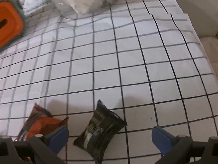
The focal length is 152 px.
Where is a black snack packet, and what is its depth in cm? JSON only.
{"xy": [100, 133], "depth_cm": 19.1}
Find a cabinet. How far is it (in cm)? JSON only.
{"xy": [216, 4], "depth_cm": 39.7}
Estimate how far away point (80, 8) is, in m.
0.341
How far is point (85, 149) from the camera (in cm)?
21.1
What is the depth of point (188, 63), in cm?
24.7
